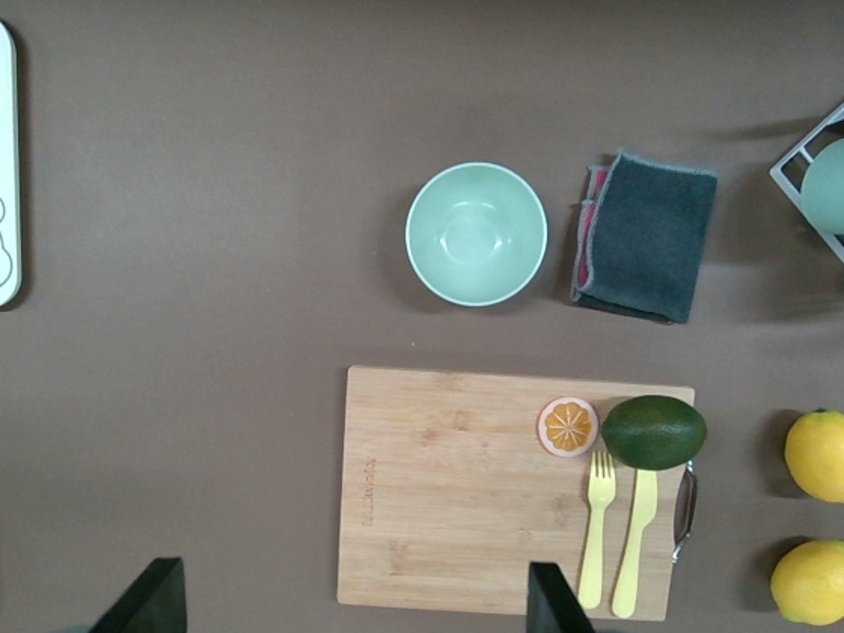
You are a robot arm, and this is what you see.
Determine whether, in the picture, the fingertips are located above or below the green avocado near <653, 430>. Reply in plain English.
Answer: In the picture, the fingertips are below the green avocado near <653, 430>.
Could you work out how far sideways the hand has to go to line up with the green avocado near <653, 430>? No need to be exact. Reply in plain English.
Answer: Roughly 23 cm right.
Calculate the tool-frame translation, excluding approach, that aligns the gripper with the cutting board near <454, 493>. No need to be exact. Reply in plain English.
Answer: It's 7 cm right and 11 cm down in the gripper's frame.
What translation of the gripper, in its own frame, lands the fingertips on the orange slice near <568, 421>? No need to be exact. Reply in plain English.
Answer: The TCP reaches the orange slice near <568, 421> after a tool-frame translation of 17 cm right, 4 cm down and 38 cm forward.
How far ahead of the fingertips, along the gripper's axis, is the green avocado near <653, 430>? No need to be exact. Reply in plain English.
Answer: Around 33 cm forward.
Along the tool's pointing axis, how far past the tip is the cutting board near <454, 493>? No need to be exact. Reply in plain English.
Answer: Close to 39 cm.
